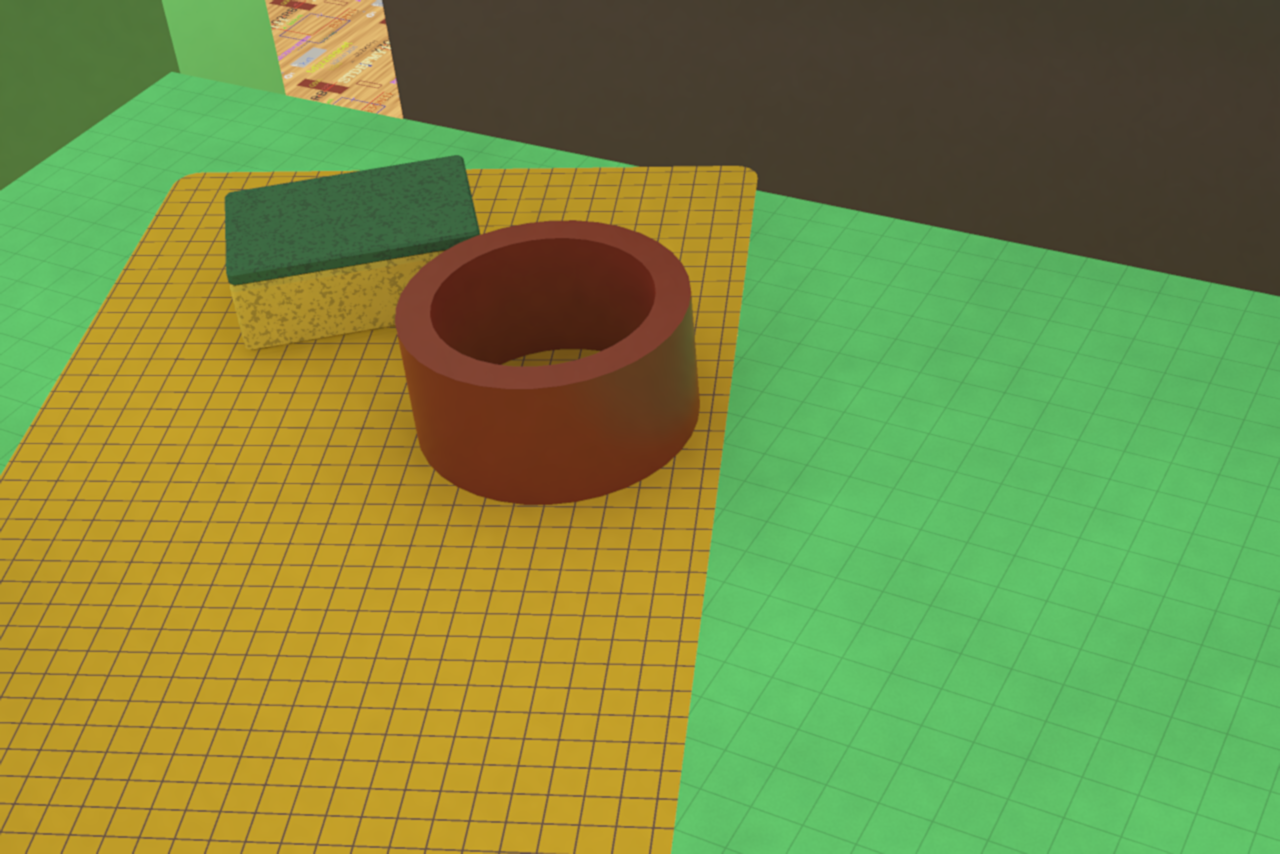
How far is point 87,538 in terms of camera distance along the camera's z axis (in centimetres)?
62.5

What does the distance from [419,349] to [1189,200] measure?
0.431m

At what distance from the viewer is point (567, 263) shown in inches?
26.15

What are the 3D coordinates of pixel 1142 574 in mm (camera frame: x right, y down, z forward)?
(153, 45, 571)

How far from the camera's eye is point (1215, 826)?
0.494 meters

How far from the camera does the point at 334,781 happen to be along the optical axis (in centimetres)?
53.1

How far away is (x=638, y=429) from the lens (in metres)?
0.612

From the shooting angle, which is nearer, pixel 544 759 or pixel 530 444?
pixel 544 759

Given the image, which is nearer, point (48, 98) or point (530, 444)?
point (530, 444)

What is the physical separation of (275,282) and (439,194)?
2.84 inches

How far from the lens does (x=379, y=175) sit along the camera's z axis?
28.64 inches

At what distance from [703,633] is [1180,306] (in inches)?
9.21

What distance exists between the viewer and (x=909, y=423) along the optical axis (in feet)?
2.092

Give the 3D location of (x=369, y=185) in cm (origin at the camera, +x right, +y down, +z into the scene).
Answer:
(-10.4, -9.3, 72.2)

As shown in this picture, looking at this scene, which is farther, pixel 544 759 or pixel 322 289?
pixel 322 289

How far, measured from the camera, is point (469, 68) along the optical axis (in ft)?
3.435

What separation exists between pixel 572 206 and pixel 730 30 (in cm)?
22.4
